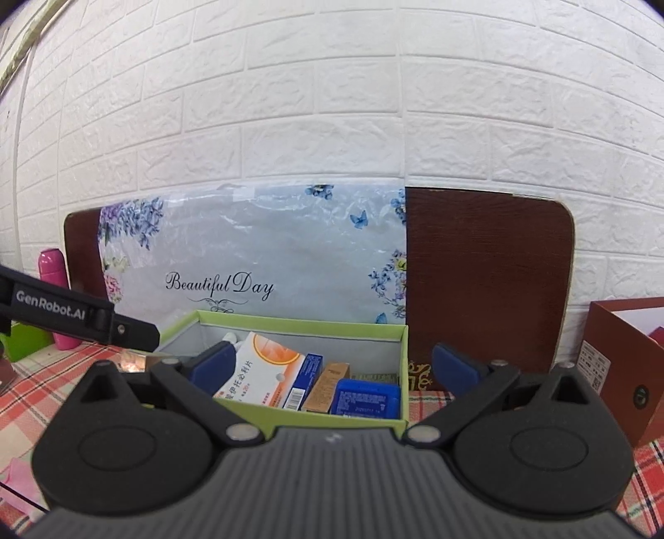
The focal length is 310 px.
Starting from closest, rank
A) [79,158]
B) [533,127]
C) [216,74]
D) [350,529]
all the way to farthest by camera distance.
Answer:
[350,529]
[533,127]
[216,74]
[79,158]

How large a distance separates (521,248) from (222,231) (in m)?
0.356

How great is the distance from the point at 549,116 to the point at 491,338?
288mm

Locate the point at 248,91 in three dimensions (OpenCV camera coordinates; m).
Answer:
(-0.110, -0.232, 0.343)

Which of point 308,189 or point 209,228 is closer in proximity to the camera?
point 308,189

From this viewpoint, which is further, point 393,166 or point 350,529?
point 393,166

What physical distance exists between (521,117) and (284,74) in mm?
298

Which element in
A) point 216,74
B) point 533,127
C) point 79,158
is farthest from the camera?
point 79,158

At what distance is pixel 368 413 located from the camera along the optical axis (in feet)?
0.721

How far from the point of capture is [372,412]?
220 mm

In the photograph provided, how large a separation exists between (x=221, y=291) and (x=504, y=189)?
0.373 meters

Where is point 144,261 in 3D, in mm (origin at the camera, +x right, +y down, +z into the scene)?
(-283, -12, 401)

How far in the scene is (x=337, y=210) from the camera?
1.094ft

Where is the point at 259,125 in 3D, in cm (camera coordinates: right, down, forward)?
(-9.2, -18.2, 35.2)

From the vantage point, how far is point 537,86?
10.61 inches

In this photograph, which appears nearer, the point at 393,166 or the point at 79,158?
the point at 393,166

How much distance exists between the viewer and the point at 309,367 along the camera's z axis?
318mm

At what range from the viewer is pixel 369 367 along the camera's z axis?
35.4cm

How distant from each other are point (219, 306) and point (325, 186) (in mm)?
209

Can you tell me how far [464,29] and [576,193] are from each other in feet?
0.817

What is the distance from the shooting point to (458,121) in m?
0.306

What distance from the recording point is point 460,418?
6.1 cm

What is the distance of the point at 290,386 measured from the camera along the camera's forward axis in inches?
11.31
